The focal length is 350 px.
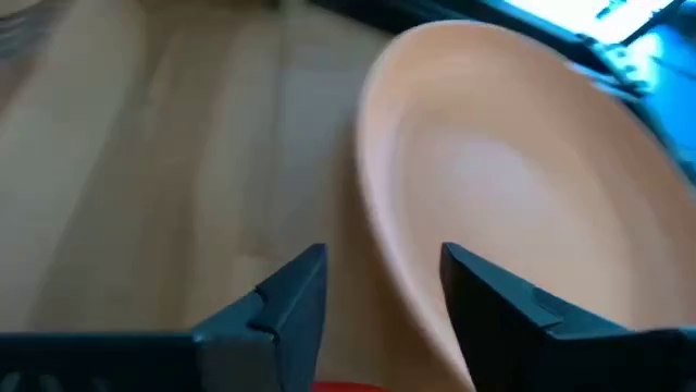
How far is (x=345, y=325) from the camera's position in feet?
0.472

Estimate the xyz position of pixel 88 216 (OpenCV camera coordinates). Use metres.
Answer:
(-0.096, 0.007, 0.126)

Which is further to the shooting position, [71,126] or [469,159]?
[469,159]

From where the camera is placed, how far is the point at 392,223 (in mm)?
175

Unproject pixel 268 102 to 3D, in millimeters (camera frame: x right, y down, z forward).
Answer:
(-44, -48, 180)

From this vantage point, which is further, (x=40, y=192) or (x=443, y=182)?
(x=443, y=182)

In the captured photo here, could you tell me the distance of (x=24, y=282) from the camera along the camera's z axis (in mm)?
109

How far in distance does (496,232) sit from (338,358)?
117 mm

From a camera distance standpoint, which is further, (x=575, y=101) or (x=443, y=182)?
(x=575, y=101)

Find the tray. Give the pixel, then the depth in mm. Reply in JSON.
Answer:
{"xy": [500, 185], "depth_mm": 222}

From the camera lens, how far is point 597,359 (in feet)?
0.152

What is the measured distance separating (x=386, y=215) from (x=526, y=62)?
17.2cm

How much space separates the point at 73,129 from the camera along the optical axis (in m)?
0.138

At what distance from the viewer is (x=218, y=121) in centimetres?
16.4

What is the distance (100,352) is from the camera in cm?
3.4

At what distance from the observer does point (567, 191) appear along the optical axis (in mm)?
247

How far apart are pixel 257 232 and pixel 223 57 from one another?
98 mm

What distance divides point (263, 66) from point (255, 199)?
0.264 ft
